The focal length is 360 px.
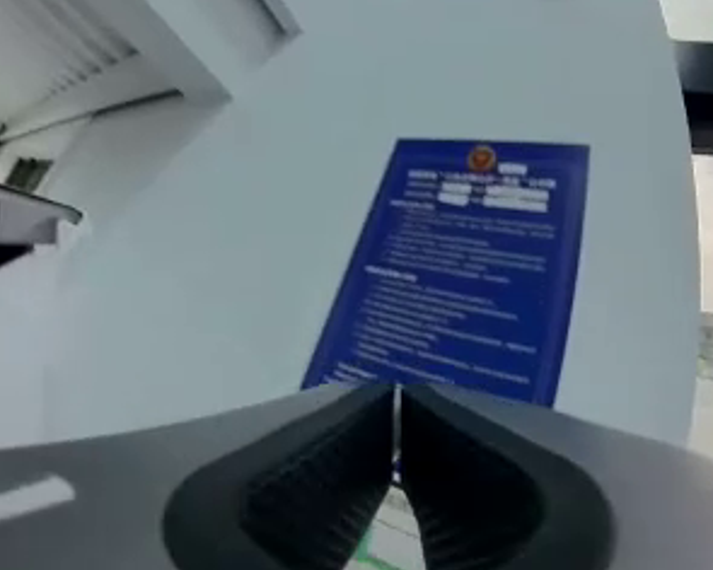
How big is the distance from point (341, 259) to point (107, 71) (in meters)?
1.87

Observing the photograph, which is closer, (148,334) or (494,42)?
(494,42)

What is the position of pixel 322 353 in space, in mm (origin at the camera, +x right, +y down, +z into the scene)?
(-45, 91, 494)

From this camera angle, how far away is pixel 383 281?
0.49 meters

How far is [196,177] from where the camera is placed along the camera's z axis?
2.736 ft

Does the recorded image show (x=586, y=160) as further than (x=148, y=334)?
No

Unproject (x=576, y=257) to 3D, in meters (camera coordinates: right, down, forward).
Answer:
(0.253, -0.024, 0.377)

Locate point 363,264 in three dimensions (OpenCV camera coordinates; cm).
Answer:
(1.0, -2.8, 51.1)

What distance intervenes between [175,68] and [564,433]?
3.910ft

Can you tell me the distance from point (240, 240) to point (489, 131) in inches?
18.60

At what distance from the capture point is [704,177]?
59.2cm

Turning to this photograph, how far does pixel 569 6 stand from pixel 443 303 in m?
0.63

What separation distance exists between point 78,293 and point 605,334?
1195 mm

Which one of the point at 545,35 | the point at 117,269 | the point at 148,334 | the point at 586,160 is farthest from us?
the point at 117,269

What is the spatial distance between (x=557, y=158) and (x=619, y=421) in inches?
13.12

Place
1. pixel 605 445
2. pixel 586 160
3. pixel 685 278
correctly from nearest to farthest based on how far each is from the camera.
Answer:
pixel 605 445 → pixel 685 278 → pixel 586 160

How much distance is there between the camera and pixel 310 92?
2.454 ft

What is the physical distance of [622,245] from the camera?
35.5cm

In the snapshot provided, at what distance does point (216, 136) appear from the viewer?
87.5cm

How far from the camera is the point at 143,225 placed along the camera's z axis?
87.9cm

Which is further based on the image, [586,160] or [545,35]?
[545,35]

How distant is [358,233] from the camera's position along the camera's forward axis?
53.6 centimetres

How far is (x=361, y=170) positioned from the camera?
582 mm
